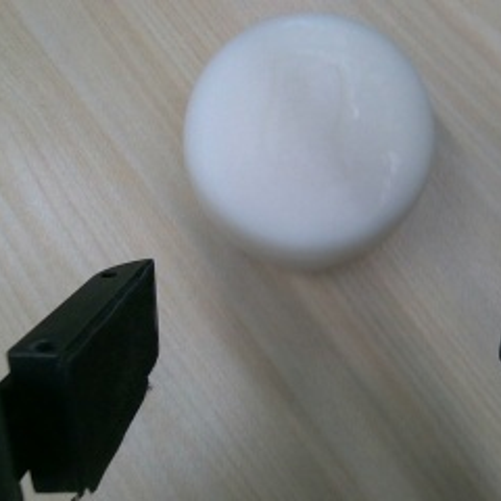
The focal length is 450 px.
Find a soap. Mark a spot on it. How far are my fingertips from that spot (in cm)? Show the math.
Where the fingertips would meet: at (320, 285), depth ≈ 11.2 cm
Soap: at (309, 130), depth ≈ 10.7 cm
Ahead = object depth − fingertip depth = 10.7 − 11.2 = -0.5 cm
Right of the fingertips ≈ -0.3 cm
Down from the fingertips ≈ -3.7 cm
Distance = √(ahead² + right² + down²) = √((-0.5)² + (-0.3)² + (-3.7)²) = 3.7 cm
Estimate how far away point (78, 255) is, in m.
0.15
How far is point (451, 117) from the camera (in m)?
0.15
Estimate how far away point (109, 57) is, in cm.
15.1
